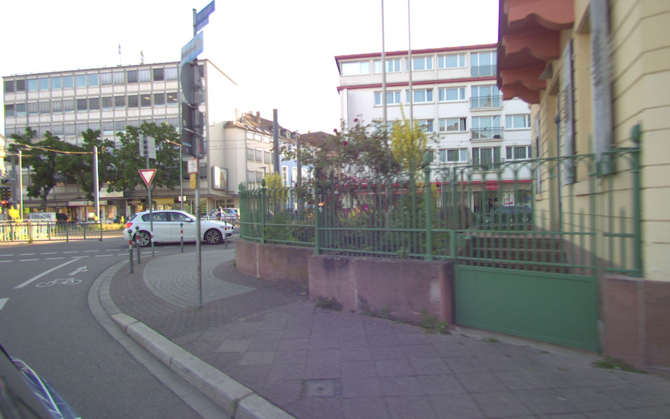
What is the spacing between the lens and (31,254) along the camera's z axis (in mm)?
12642

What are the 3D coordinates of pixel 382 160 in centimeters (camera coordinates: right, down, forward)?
(64, -64, 486)

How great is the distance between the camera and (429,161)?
13.5 feet

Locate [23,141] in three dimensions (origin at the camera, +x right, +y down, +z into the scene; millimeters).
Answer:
(-35978, -7677, 41240)

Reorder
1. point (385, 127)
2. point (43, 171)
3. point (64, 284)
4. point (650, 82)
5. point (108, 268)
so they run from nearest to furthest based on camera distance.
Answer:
point (650, 82)
point (385, 127)
point (64, 284)
point (108, 268)
point (43, 171)

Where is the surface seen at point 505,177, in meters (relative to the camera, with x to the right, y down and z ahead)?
(1.71, -0.31, 3.63)

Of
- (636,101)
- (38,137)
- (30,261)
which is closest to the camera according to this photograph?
(636,101)

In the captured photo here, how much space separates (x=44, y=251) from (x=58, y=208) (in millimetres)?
43069

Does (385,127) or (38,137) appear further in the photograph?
(38,137)

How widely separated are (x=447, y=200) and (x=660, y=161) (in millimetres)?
1714

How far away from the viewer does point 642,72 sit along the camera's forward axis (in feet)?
10.0

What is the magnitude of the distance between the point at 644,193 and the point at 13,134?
64923 mm

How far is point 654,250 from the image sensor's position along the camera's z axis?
287cm

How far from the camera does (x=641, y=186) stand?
3.10 metres

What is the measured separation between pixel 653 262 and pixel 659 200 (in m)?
0.48

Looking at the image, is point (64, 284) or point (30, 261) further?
point (30, 261)

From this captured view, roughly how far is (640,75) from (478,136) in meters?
33.3

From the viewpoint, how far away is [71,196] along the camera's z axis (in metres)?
47.0

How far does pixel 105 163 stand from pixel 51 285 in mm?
38618

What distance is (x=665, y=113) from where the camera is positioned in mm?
2799

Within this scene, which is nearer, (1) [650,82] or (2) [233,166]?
(1) [650,82]

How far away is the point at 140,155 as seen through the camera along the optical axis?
39.4 metres

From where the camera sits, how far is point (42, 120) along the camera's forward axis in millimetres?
47465
